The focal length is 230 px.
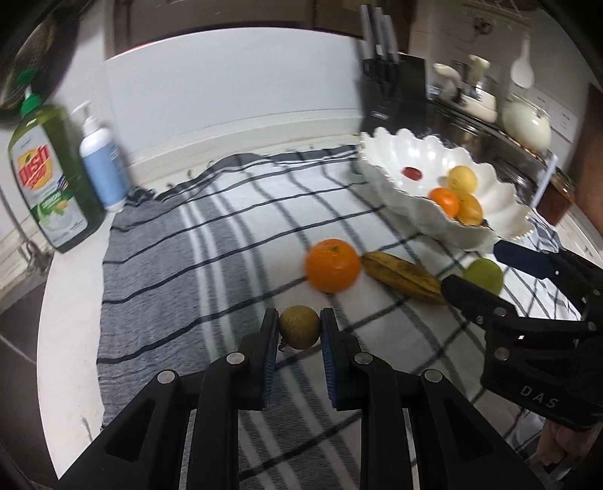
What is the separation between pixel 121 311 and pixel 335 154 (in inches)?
15.76

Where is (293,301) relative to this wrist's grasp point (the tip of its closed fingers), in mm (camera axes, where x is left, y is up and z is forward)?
(4, -4, 65)

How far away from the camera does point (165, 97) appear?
0.882ft

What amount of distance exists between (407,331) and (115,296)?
11.10 inches

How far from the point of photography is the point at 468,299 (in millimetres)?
103

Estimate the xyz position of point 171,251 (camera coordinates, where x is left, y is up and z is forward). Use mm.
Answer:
(141, 5, 229)

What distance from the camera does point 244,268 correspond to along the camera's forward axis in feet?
0.714

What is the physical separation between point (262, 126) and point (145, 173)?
23.6 cm

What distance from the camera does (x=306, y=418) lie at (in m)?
0.131

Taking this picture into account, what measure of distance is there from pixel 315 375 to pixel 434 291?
12.1 centimetres

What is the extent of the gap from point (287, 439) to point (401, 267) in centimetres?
16.6

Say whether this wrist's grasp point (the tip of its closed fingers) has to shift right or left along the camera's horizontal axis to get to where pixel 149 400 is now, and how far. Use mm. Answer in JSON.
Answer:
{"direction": "left", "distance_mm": 45}

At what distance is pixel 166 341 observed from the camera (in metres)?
0.162

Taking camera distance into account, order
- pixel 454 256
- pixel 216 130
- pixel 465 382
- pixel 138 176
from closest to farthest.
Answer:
pixel 465 382 → pixel 454 256 → pixel 138 176 → pixel 216 130

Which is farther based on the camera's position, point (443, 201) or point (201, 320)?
point (443, 201)

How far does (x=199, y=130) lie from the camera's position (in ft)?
1.136

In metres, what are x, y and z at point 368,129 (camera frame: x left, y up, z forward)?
(-0.160, 0.291, 0.461)

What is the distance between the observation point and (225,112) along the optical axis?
0.348 metres

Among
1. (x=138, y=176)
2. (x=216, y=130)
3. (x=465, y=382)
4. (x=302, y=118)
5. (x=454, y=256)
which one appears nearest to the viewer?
(x=465, y=382)

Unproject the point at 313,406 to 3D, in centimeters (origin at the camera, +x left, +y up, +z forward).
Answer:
(-1.0, -10.5, 13.7)

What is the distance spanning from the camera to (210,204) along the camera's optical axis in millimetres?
289

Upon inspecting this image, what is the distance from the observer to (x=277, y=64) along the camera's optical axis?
321 millimetres

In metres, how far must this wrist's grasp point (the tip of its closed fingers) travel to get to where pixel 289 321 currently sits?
0.021

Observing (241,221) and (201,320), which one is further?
(241,221)

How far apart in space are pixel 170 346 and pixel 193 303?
0.045m

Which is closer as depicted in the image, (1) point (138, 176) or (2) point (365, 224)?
(2) point (365, 224)

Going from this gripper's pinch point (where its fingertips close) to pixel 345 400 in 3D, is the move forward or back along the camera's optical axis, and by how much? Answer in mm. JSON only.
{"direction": "back", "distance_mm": 69}
